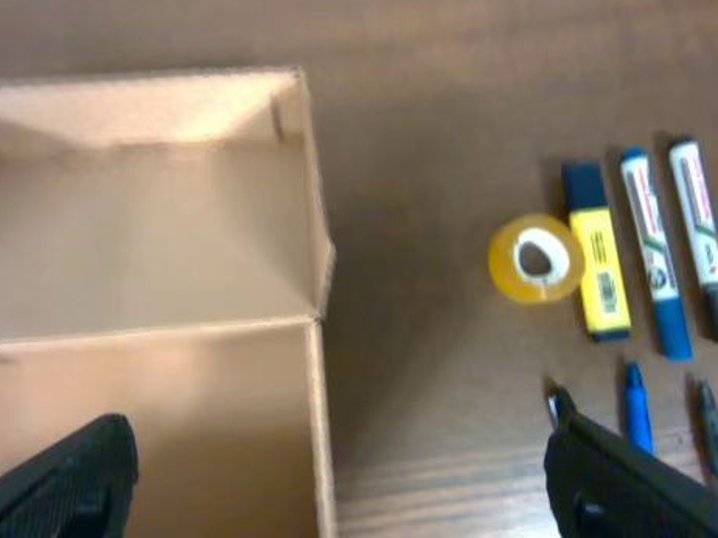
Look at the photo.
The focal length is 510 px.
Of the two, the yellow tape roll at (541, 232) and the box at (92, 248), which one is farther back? yellow tape roll
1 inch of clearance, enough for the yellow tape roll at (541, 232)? no
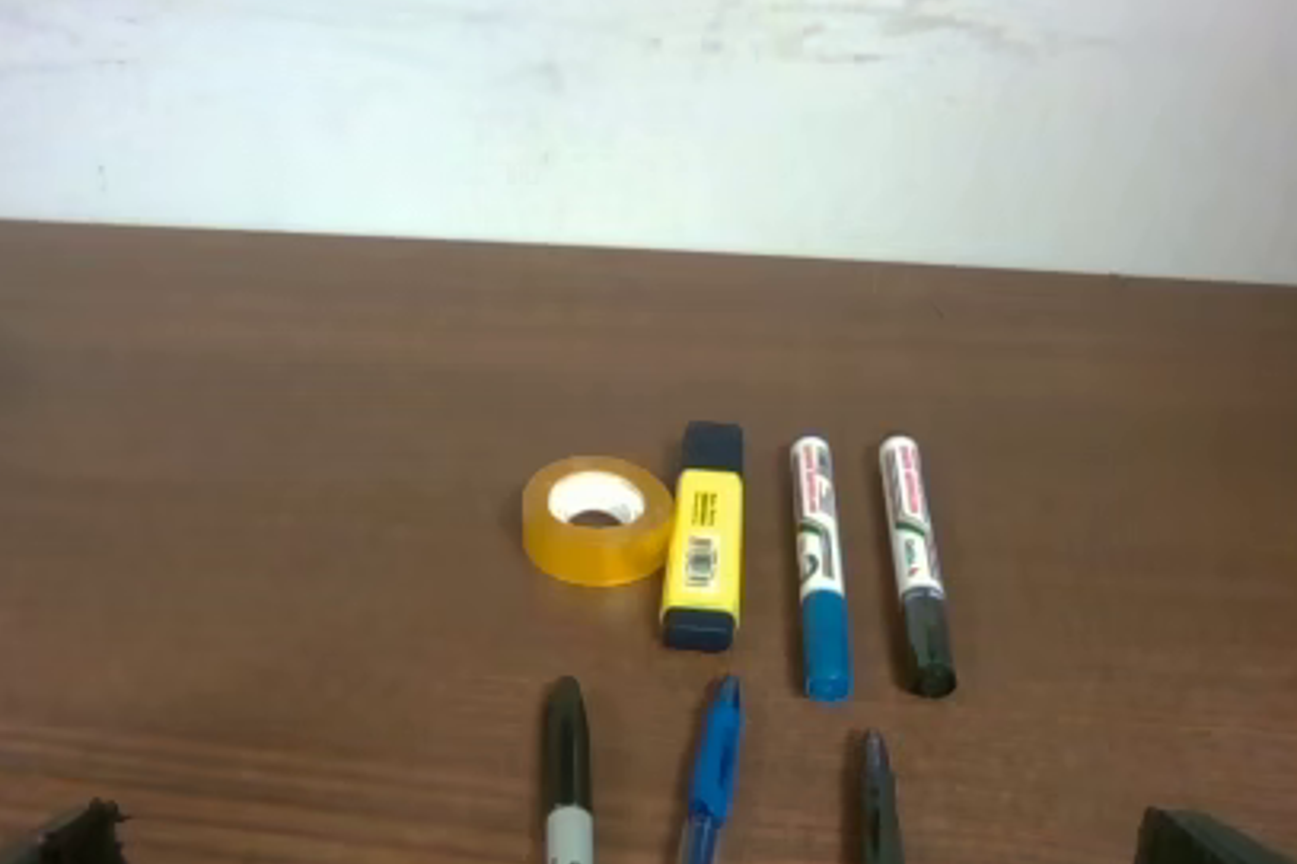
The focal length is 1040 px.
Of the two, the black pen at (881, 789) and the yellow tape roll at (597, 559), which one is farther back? yellow tape roll
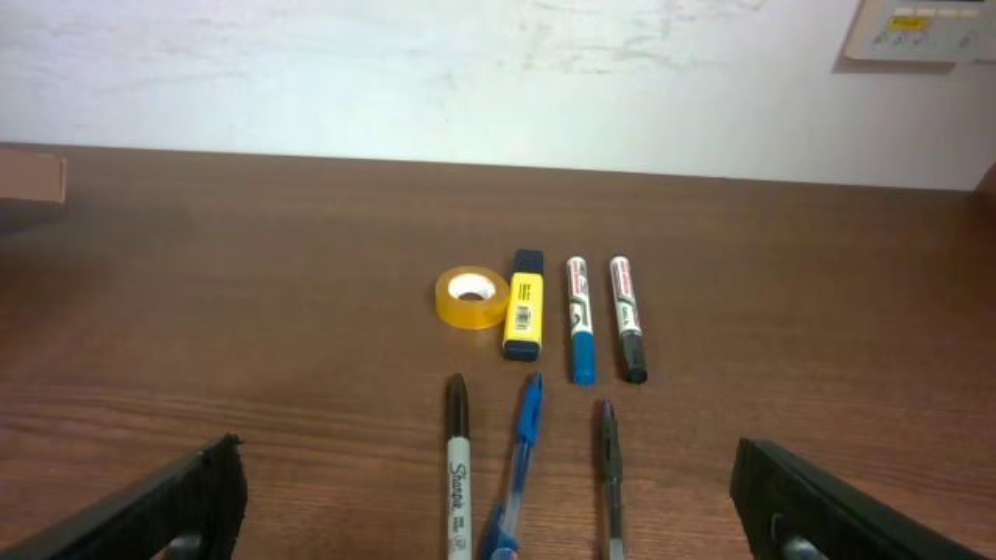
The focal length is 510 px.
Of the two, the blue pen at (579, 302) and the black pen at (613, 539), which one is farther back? blue pen
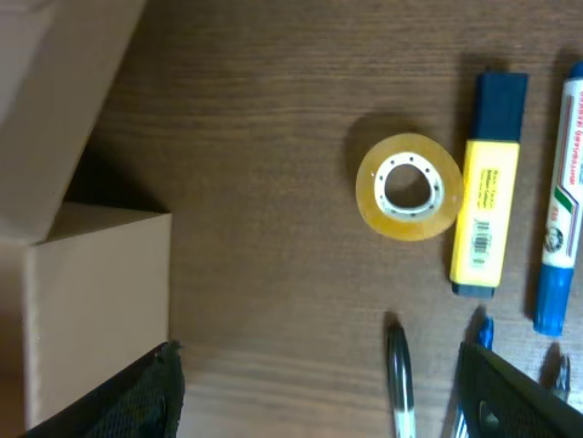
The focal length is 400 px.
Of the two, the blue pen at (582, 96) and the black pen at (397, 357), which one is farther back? black pen
